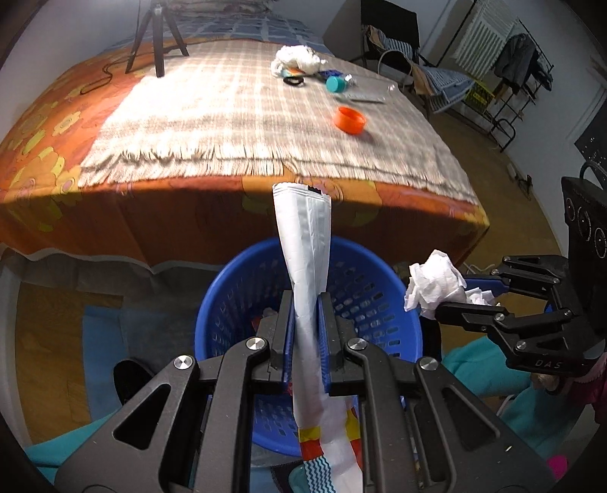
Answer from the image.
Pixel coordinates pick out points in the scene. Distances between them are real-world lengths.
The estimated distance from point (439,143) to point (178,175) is 51.9 centimeters.
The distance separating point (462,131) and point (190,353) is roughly 236.8 centimeters.
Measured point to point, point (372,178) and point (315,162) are 7.9 centimeters apart.
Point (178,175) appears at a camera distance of 20.6 centimeters.
